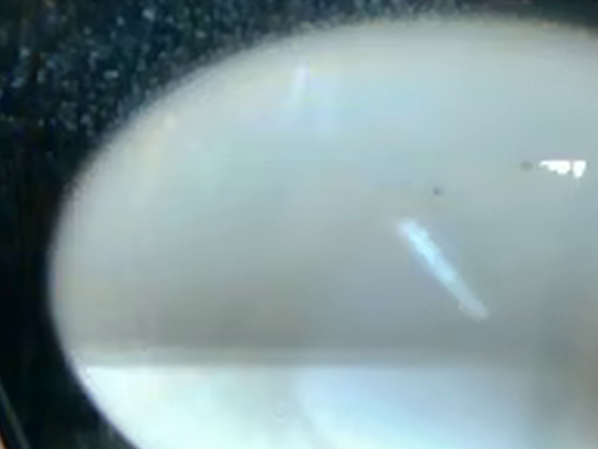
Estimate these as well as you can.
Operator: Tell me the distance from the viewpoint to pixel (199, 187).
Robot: 6.8 cm
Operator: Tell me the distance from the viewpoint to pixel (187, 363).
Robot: 7.8 cm
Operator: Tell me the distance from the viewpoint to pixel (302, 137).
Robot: 6.5 cm
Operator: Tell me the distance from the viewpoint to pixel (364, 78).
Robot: 6.2 cm
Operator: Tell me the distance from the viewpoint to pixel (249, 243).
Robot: 7.1 cm
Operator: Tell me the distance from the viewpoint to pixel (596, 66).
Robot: 5.9 cm
